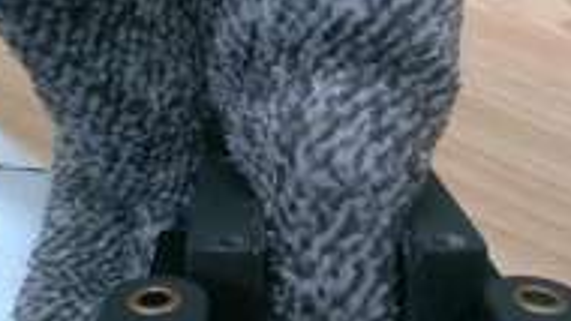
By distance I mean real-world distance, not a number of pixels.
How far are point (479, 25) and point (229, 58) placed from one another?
249mm

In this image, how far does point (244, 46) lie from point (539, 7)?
264mm

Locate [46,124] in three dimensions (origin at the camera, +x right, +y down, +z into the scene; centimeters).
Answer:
(-12.1, -1.8, 32.5)

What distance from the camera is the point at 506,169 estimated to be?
0.858ft

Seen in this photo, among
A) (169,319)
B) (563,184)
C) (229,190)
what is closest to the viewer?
(169,319)

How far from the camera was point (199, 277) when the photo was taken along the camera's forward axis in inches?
2.97

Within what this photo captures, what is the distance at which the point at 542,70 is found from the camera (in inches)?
11.32

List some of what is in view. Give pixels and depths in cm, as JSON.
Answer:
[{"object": "limp grey sock", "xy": [296, 25], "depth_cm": 8.0}]

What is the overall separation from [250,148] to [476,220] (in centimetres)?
18.3

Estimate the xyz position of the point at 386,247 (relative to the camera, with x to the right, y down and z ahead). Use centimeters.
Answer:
(1.2, 1.0, 7.9)

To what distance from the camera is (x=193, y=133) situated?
3.72 inches

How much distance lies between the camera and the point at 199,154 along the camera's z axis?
0.315 ft

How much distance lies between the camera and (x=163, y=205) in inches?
3.77

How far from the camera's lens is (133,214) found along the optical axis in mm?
95

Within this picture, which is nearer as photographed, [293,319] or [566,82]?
[293,319]

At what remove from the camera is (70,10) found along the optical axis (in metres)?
0.082

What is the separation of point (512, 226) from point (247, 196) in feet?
0.604

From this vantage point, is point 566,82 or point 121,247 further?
point 566,82
